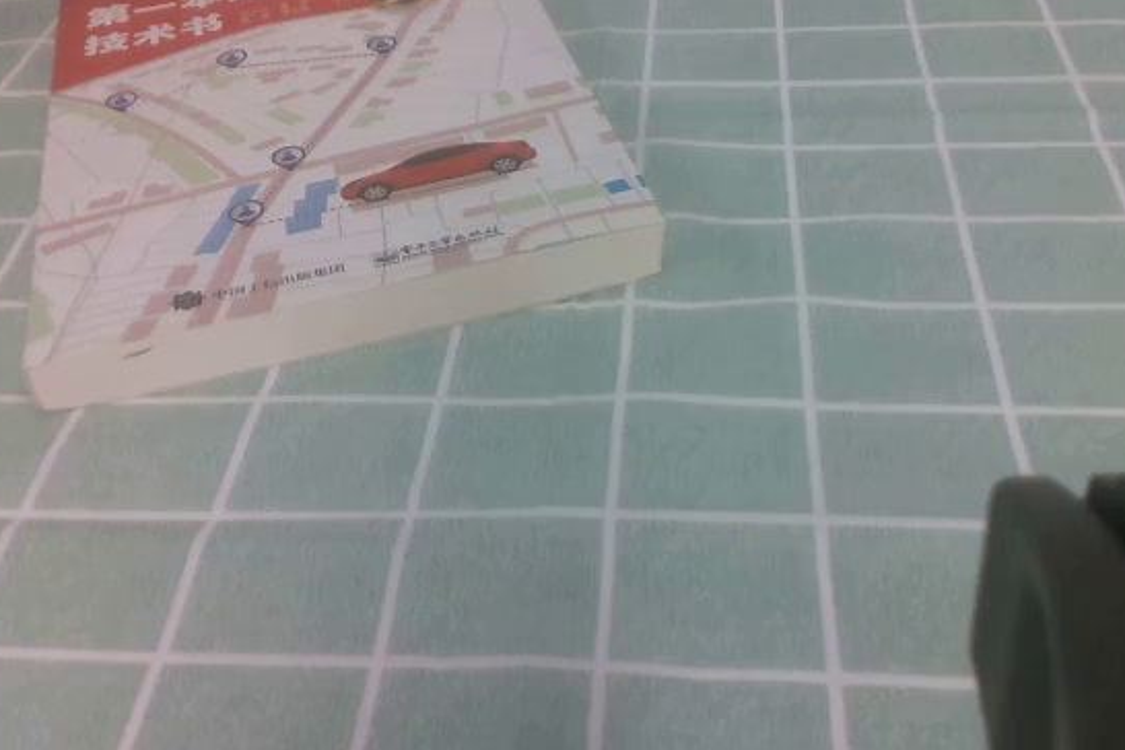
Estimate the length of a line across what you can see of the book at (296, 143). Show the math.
Physical span ≈ 17.2 cm
Endpoints: (40, 202), (582, 78)
Apparent span = √((582 − 40)² + (202 − 78)²) = 556 px
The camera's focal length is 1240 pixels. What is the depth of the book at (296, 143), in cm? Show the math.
Depth = focal length × physical span / apparent span = 1240 × 17.2 / 556 = 38.4 cm
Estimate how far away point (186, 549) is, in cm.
29.2
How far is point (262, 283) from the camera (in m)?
0.340
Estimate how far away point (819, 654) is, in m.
0.257
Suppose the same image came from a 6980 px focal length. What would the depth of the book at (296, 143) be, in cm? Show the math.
Depth = focal length × physical span / apparent span = 6980 × 17.2 / 556 = 215.9 cm
